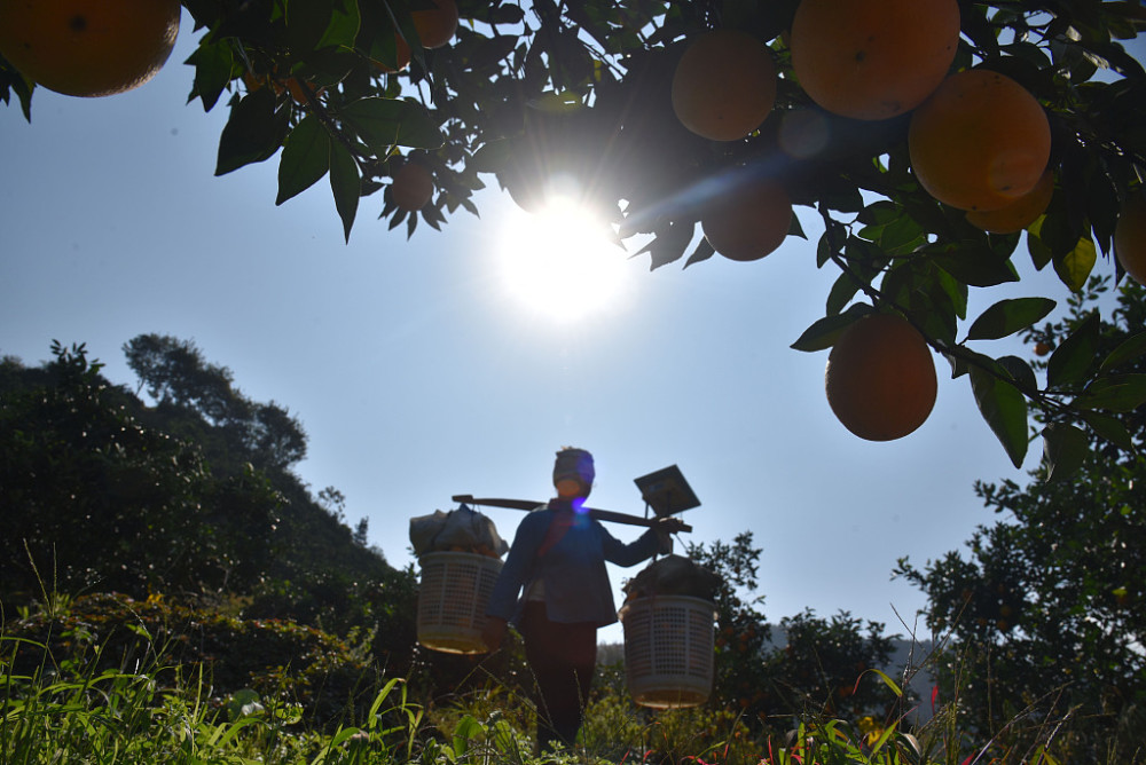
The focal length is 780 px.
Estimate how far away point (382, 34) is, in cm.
149.9
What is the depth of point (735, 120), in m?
1.56
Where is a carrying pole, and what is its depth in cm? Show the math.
Location: (588, 510)
Endpoints: (453, 496), (691, 528)
Apparent size = √((691 − 453)² + (528 − 496)²) = 240 px
Physical size ≈ 138.6 cm
Depth = focal length × physical size / apparent size = 780 × 138.6 / 240 = 450.4 cm
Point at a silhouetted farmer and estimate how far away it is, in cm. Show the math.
Location: (563, 594)
Endpoints: (540, 750), (586, 452)
Apparent size = √((586 − 540)² + (750 − 452)²) = 302 px
Physical size ≈ 157.2 cm
Depth = focal length × physical size / apparent size = 780 × 157.2 / 302 = 406.0 cm
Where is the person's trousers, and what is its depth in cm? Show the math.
Location: (558, 672)
Endpoints: (542, 602), (564, 744)
Apparent size = √((564 − 542)² + (744 − 602)²) = 144 px
Physical size ≈ 72.6 cm
Depth = focal length × physical size / apparent size = 780 × 72.6 / 144 = 393.2 cm
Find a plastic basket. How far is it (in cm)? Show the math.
Location: (668, 649)
Endpoints: (666, 596), (672, 708)
Apparent size = √((672 − 666)² + (708 − 596)²) = 112 px
Physical size ≈ 53.7 cm
Depth = focal length × physical size / apparent size = 780 × 53.7 / 112 = 374.0 cm
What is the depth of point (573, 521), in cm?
436.0
